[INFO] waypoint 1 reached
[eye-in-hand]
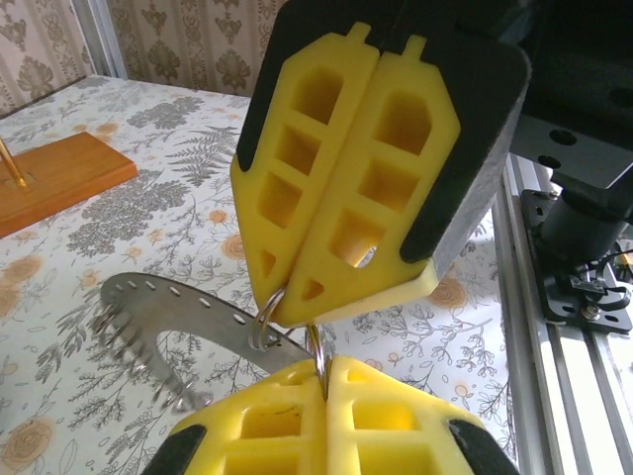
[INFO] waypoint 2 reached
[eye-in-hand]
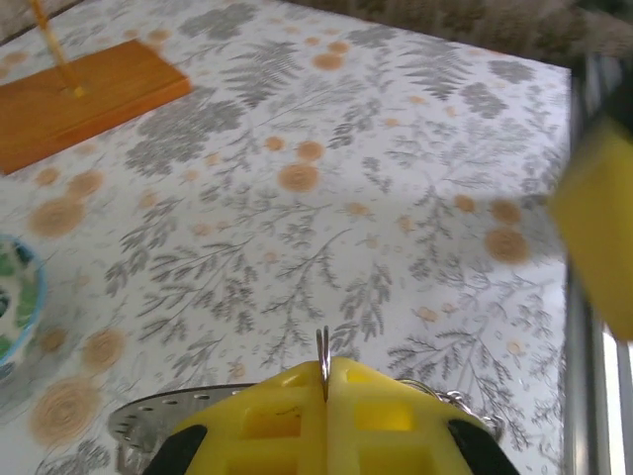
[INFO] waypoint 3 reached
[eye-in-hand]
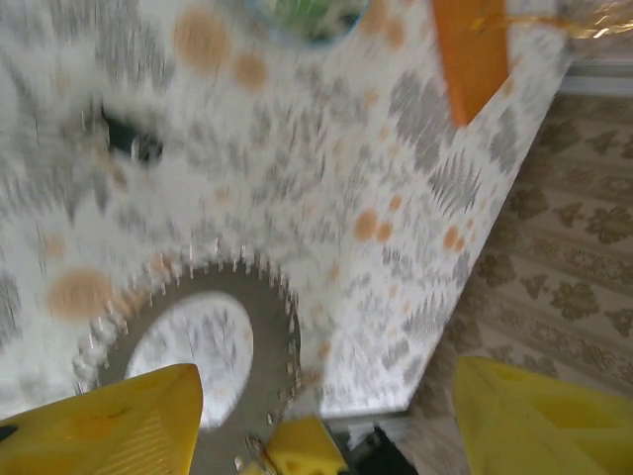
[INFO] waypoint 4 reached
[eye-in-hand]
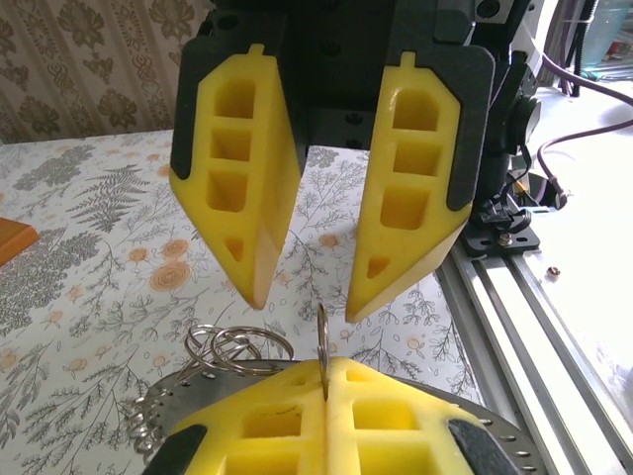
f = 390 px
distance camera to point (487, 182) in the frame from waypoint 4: 38.9 cm
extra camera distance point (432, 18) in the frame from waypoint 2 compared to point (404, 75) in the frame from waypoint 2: 9.5 cm
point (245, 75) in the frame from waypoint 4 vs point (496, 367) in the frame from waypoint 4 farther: point (496, 367) in the frame from waypoint 4
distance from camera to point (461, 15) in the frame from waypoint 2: 57.5 cm
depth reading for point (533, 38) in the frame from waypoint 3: 57.5 cm
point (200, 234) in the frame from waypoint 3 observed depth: 31.1 cm
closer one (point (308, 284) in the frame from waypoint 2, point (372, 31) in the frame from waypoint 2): point (308, 284) in the frame from waypoint 2
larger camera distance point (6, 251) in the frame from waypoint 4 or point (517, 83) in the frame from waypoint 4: point (6, 251) in the frame from waypoint 4
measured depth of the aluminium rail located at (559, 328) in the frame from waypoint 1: 33.5 cm
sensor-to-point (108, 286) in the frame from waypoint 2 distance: 30.1 cm
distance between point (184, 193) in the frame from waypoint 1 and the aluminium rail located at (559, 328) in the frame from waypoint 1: 41.0 cm
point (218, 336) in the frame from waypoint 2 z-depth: 28.2 cm
